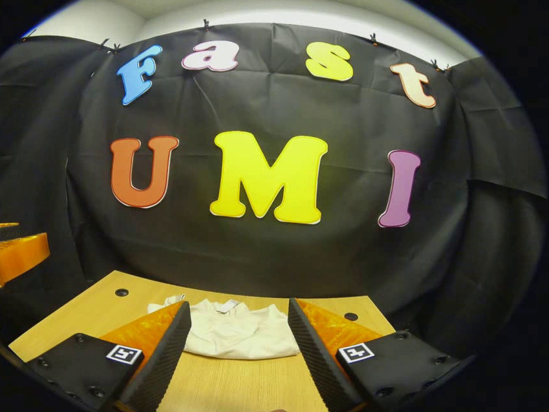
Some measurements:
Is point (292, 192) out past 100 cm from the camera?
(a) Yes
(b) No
b
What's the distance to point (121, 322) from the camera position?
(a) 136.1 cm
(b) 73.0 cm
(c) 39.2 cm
c
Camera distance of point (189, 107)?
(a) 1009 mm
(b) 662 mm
b
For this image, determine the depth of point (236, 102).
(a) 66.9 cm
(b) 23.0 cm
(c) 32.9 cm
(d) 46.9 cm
a
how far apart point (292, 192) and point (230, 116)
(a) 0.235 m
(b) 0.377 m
b
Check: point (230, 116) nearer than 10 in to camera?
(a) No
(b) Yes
a
